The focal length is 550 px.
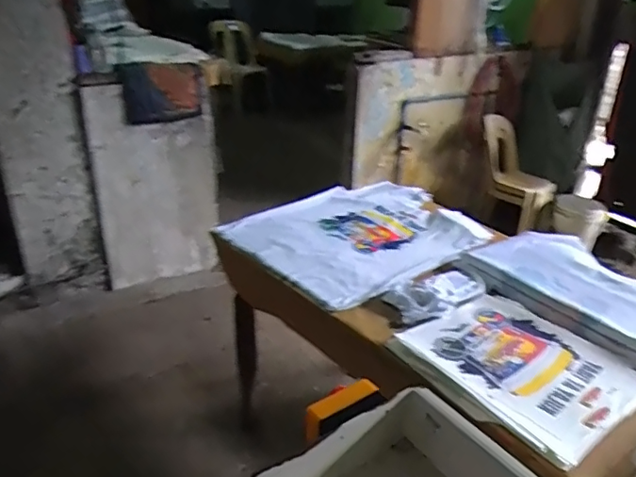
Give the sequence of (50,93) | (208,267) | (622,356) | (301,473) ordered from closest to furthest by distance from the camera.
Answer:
(301,473), (622,356), (50,93), (208,267)

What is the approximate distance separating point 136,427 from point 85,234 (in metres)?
1.00

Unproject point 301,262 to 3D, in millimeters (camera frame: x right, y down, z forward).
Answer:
(-43, 64, 1456)

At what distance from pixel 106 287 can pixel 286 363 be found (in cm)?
96.0

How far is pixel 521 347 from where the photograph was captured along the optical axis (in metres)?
1.15

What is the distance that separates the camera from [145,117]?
7.330 ft

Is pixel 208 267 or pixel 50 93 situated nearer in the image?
pixel 50 93

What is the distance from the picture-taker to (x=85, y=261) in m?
2.42

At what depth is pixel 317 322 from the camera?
1.31 m

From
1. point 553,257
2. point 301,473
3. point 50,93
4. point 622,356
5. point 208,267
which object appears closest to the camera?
point 301,473

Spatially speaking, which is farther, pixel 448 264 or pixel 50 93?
pixel 50 93

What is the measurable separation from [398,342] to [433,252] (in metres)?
0.47

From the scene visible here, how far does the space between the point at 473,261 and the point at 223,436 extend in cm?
92.6

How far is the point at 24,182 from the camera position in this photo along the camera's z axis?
225.3 centimetres

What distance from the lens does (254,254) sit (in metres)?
1.48

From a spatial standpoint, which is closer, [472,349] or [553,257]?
[472,349]

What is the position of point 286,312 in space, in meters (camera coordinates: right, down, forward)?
(-0.079, 0.193, 1.438)

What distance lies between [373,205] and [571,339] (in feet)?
2.62

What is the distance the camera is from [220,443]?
1692 millimetres

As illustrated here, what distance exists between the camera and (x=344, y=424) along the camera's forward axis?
0.74 meters

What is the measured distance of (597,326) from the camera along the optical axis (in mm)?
1206

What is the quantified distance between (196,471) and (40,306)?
46.87 inches

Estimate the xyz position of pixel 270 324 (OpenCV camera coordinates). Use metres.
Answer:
(-0.172, 0.320, 2.050)
